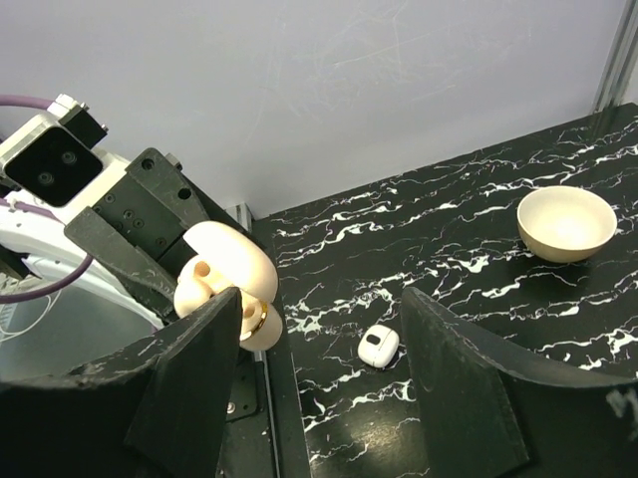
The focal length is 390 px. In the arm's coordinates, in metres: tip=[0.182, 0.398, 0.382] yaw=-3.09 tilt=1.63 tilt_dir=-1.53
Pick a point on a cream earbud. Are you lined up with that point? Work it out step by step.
Cream earbud: pixel (201, 282)
Spot straight below the gripper: below the image
Offset right in the image ≈ -0.051 m
Offset up in the image ≈ 0.015 m
Image right, in the arm's axes = (cos(yaw), sin(yaw)) = (cos(-3.09), sin(-3.09)) = (-0.999, -0.052)
Image up, in the arm's axes = (-sin(yaw), cos(yaw)) = (0.052, -0.999)
Move = offset right × image right + offset up × image up = -0.051 × (-0.999, -0.052) + 0.015 × (0.052, -0.999) = (0.052, -0.012) m
Target = tip + move = (0.182, 0.398) + (0.052, -0.012) = (0.234, 0.386) m
Length of the move = √(0.052² + (-0.012)²) = 0.053 m
Lined up (within 0.02 m)? 0.053 ≥ 0.02, so no
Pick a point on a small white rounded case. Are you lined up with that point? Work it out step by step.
Small white rounded case: pixel (379, 345)
Spot straight below the gripper: below the image
Offset right in the image ≈ 0.000 m
Offset up in the image ≈ 0.159 m
Image right, in the arm's axes = (cos(yaw), sin(yaw)) = (cos(-3.09), sin(-3.09)) = (-0.999, -0.052)
Image up, in the arm's axes = (-sin(yaw), cos(yaw)) = (0.052, -0.999)
Move = offset right × image right + offset up × image up = 0.000 × (-0.999, -0.052) + 0.159 × (0.052, -0.999) = (0.008, -0.159) m
Target = tip + move = (0.182, 0.398) + (0.008, -0.159) = (0.190, 0.239) m
Length of the move = √(0.008² + (-0.159)²) = 0.159 m
Lined up (within 0.02 m)? 0.159 ≥ 0.02, so no
